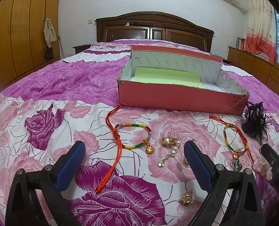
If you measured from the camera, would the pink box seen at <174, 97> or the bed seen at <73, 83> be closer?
The pink box
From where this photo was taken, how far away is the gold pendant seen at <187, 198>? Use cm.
8 centimetres
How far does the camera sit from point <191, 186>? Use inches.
4 inches
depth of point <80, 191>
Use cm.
8 centimetres
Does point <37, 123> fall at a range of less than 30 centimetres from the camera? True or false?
True
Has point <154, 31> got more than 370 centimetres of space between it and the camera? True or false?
False
